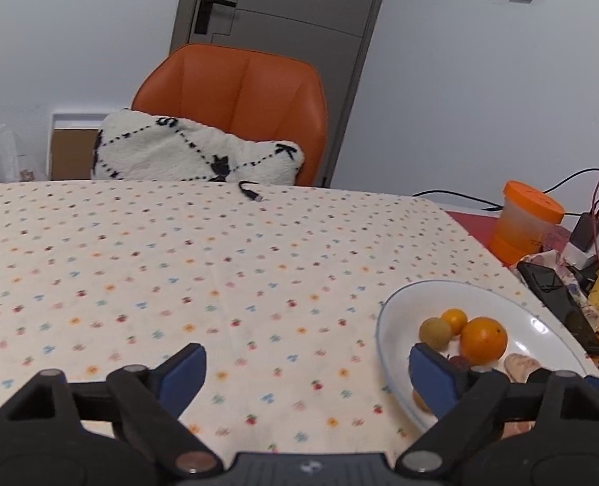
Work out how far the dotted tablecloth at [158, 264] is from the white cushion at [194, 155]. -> 20.6 inches.
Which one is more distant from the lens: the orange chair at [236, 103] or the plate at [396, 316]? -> The orange chair.
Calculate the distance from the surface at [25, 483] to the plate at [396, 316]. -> 11.2 inches.
